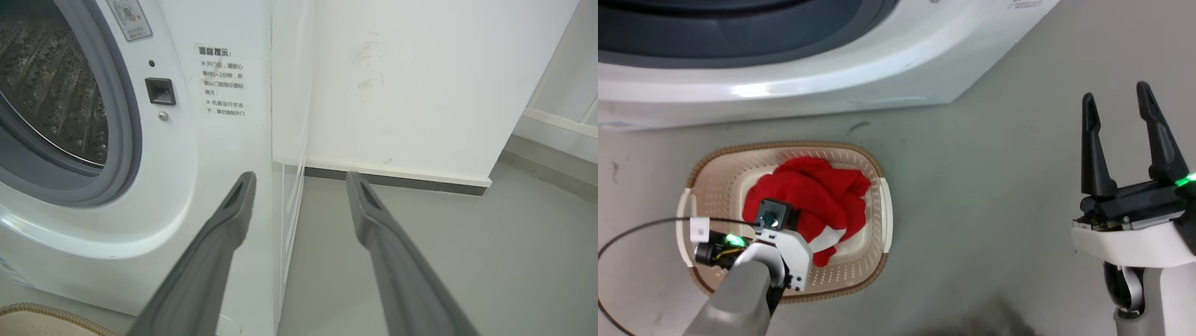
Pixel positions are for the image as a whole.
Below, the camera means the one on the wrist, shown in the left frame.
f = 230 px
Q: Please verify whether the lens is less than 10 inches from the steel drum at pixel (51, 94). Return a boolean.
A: False
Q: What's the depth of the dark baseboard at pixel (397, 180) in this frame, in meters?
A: Roughly 0.870 meters.
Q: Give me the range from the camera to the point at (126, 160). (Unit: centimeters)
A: That's 23.9 centimeters.
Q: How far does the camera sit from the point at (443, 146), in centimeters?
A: Its depth is about 78.2 centimeters.
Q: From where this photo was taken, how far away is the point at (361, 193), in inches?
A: Maybe 3.8 inches.
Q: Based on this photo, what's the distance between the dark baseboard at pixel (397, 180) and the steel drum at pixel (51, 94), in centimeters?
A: Roughly 100.3 centimeters.
